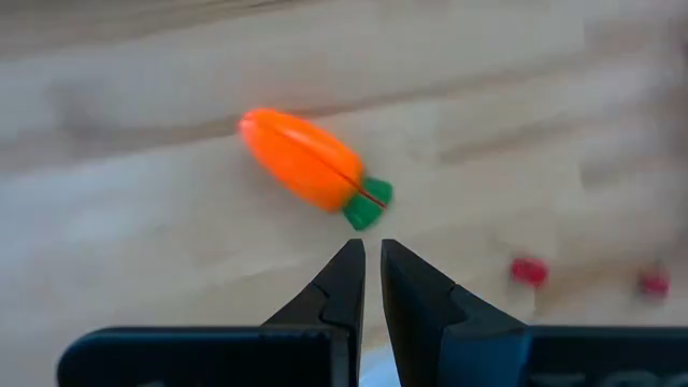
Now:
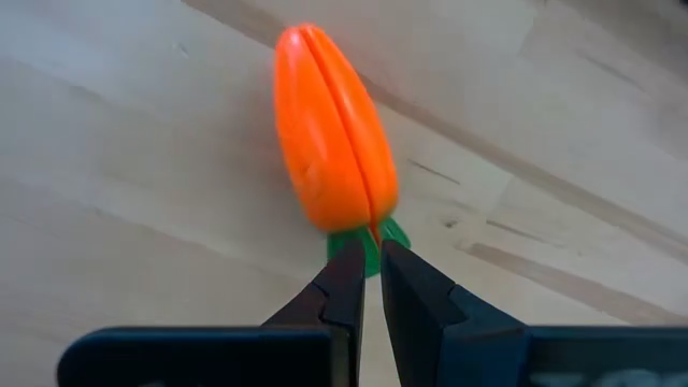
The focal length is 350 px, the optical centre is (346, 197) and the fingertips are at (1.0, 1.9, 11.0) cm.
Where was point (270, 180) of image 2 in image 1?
[290, 203]
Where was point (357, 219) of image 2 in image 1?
[349, 194]
